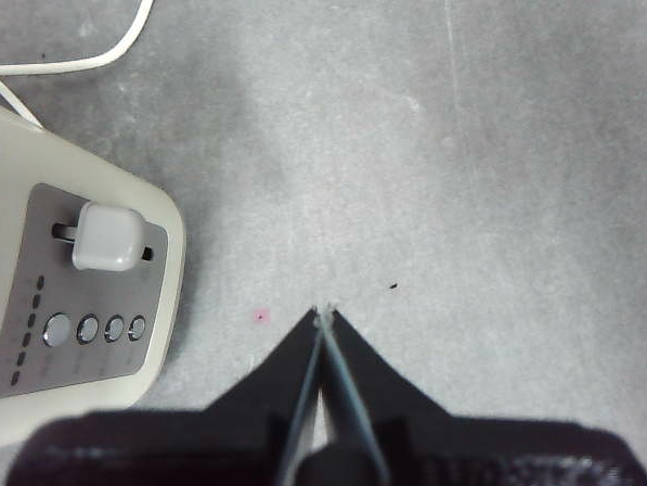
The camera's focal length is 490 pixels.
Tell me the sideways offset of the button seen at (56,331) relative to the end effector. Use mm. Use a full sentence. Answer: The left/right gap between the gripper fingers and the button seen at (56,331) measures 116 mm to the left.
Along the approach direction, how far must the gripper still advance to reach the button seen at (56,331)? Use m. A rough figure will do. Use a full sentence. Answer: Only counting the approach direction, the button seen at (56,331) is forward of the fingertip plane by 0.06 m.
